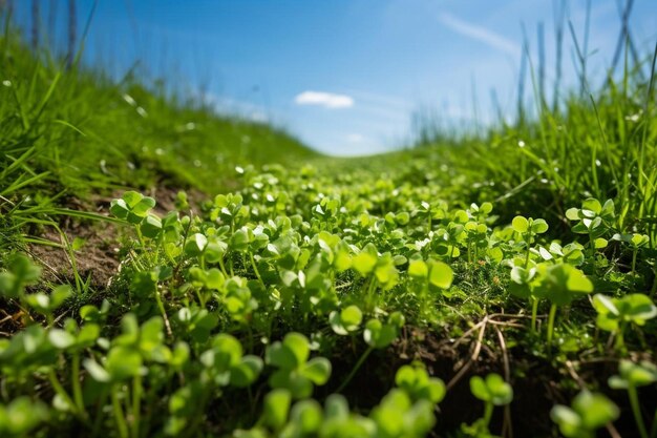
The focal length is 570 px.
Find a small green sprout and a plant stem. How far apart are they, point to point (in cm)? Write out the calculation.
Small green sprout: at (559, 289), depth ≈ 30.3 cm
Plant stem: at (77, 383), depth ≈ 26.7 cm
Gap across the image ≈ 24.4 cm
Depth gap = 30.3 − 26.7 = 3.6 cm
Total distance = √(gap across the image² + depth gap²) = √(24.4² + 3.6²) = 24.7 cm
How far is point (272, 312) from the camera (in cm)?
34.4
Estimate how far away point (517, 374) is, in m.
0.312
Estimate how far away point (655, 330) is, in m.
0.330
